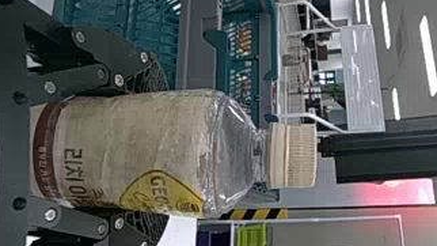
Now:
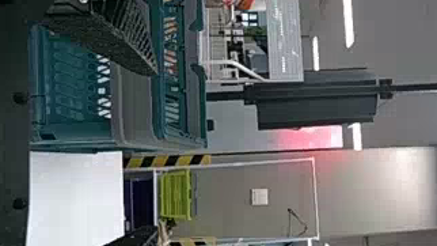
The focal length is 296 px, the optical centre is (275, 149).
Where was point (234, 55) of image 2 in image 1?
[311, 111]
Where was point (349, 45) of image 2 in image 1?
[433, 93]
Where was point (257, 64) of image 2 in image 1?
[334, 119]
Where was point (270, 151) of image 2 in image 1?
[349, 207]
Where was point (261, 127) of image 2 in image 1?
[340, 180]
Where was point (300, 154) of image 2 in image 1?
[383, 210]
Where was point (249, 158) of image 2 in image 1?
[326, 213]
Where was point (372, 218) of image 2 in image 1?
out of view
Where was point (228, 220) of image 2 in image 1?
out of view
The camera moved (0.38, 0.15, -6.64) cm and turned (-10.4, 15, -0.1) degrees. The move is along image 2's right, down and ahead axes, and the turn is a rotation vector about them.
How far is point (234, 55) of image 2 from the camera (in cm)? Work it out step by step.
In image 1: (311, 111)
Lens distortion: small
Corrected for the turn = (311, 111) rotated by (10.4, -15, 0.1) degrees = (233, 54)
Shift in x = 233 - 234 = -1 px, too small to triangulate
Depth by eye: about 896.1 cm
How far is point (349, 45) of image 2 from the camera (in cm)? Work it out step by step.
In image 1: (433, 93)
Lens distortion: small
Corrected for the turn = (433, 93) rotated by (10.4, -15, 0.1) degrees = (349, 43)
Shift in y = 43 - 45 = -2 px, too small to triangulate
Depth by eye: about 457.0 cm
